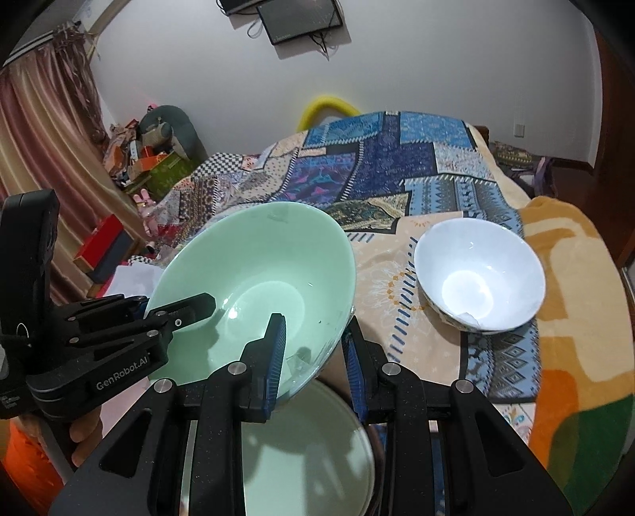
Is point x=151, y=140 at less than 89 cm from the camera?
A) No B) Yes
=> A)
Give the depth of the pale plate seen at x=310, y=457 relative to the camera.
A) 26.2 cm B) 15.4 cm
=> B)
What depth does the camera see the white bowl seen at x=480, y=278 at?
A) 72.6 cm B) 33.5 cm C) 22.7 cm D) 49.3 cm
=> C)
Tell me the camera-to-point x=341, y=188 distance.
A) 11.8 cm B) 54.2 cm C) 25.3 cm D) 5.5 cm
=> B)
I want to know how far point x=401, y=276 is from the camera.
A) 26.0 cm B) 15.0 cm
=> A)
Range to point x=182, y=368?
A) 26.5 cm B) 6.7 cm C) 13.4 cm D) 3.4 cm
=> C)
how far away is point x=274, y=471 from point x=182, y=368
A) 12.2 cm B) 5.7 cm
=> A)
